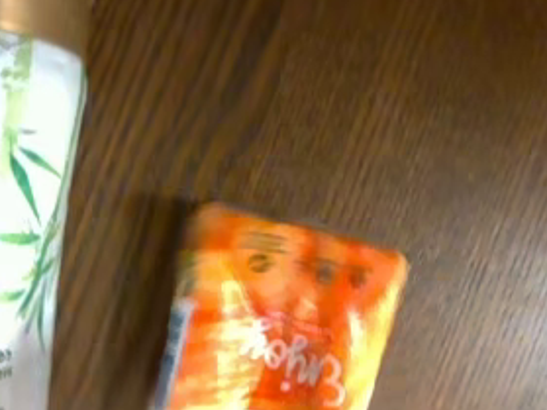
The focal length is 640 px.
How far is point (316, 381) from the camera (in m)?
0.156
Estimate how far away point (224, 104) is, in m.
0.183
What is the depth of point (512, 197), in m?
0.191
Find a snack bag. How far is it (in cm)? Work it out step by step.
Position in the image: (287, 289)
Edge pixels: (169, 340), (369, 398)
Apparent span = sqrt((369 - 169)**2 + (398 - 340)**2) = 208 px
Real span ~ 5.1 cm
Depth = focal length * real span / apparent span = 640 * 5.1 / 208 = 15.7 cm
